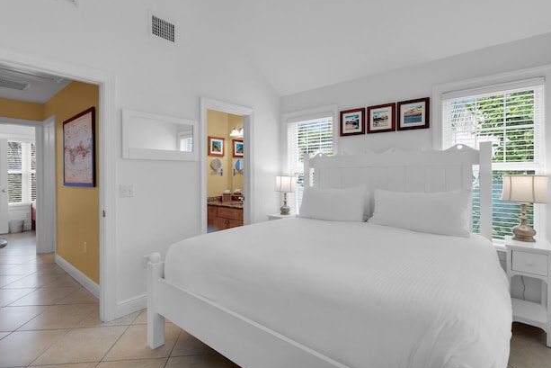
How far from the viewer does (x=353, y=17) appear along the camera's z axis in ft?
9.64

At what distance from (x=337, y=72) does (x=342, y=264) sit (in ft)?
9.26

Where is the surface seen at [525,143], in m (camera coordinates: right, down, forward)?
(2.15, -0.35, 2.53)

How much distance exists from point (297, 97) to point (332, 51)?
93 centimetres

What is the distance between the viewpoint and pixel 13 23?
2064 mm

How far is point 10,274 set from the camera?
368 cm

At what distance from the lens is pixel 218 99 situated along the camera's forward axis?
138 inches

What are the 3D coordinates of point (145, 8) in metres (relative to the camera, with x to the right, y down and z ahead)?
(-1.21, -1.64, 2.78)

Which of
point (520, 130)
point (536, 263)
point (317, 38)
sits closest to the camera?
point (536, 263)

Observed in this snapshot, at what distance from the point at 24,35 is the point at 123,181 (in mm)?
1226

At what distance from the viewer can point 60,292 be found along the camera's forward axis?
3143mm

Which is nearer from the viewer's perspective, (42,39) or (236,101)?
(42,39)

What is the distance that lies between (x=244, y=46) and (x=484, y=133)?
2869 millimetres

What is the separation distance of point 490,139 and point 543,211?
0.73m

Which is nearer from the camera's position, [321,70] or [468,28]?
[468,28]

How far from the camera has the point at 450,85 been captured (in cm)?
288

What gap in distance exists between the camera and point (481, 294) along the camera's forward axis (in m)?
1.16

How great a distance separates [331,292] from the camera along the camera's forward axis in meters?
1.24

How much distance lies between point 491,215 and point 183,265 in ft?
8.42

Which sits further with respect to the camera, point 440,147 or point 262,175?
point 262,175

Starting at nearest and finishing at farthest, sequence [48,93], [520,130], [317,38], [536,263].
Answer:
[536,263], [520,130], [317,38], [48,93]

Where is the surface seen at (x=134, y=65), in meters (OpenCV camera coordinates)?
(-1.28, -1.08, 2.71)

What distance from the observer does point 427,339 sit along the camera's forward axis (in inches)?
38.9
